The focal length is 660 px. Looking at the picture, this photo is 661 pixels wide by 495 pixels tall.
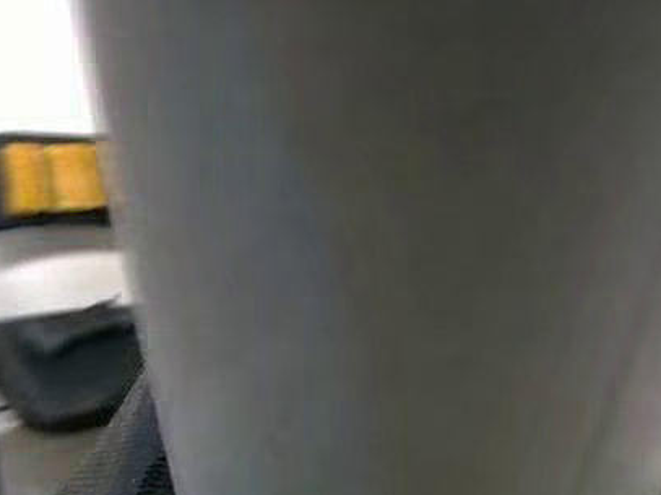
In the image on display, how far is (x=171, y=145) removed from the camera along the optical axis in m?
0.053

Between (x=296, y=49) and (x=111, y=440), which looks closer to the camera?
(x=296, y=49)

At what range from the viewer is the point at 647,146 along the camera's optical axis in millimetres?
50

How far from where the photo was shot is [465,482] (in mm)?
60

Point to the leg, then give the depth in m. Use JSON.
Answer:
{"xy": [432, 206], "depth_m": 0.051}

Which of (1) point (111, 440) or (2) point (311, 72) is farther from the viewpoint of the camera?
(1) point (111, 440)

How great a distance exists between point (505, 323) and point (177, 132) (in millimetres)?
31

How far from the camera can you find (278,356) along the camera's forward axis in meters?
0.056

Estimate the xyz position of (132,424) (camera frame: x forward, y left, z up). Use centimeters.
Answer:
(6.9, 2.1, -1.9)

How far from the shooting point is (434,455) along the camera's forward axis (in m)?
0.059

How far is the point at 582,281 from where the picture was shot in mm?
53

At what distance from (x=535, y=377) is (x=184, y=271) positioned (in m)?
0.031

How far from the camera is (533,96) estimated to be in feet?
0.159

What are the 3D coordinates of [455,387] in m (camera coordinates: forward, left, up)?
(0.057, -0.011, -0.012)

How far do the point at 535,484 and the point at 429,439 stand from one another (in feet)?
0.037

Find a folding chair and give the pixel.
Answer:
(60,372)

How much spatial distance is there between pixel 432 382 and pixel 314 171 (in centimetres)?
2.1

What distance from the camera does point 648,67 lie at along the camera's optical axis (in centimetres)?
4.9
